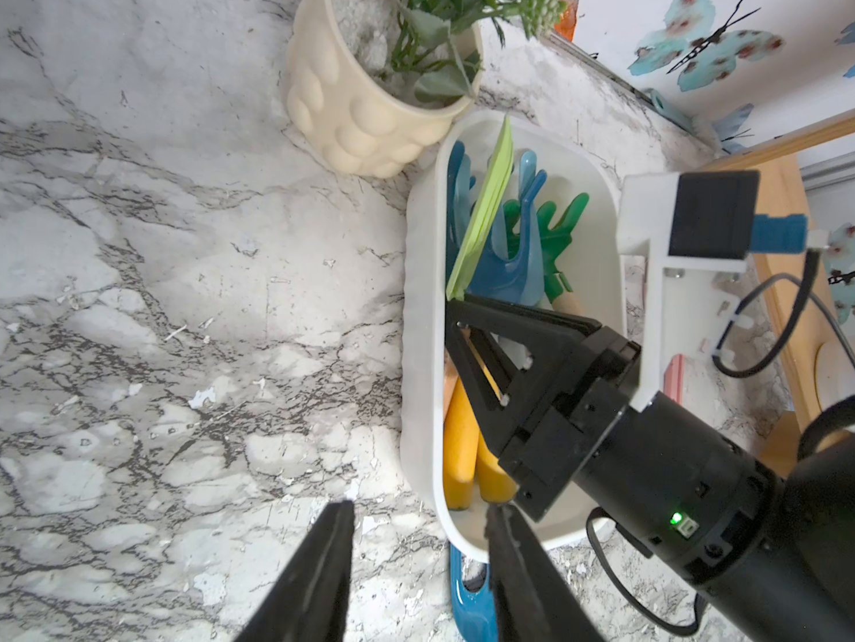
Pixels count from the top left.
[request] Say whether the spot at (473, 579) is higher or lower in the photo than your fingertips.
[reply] lower
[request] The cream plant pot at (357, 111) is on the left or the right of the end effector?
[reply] left
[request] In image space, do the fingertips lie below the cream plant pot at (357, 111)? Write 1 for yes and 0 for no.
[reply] 1
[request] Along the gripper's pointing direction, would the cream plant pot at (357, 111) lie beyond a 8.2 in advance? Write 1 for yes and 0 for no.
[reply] 0
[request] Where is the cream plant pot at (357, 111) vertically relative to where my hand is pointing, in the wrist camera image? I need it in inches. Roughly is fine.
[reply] up by 3 in
